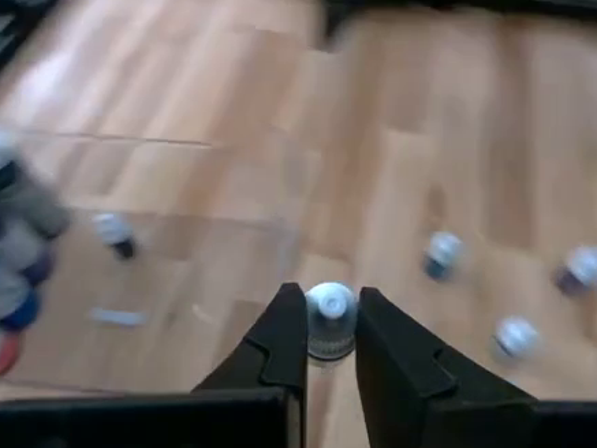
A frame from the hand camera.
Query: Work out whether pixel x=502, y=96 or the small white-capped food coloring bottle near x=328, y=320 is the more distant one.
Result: pixel x=502, y=96
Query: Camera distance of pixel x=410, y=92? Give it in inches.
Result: 17.3 in
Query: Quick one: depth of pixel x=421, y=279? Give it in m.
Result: 0.338 m
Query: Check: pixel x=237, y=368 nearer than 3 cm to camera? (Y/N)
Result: N
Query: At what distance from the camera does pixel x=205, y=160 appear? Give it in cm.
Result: 40.5 cm
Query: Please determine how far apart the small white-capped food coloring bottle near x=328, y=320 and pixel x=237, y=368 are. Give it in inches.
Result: 1.3 in
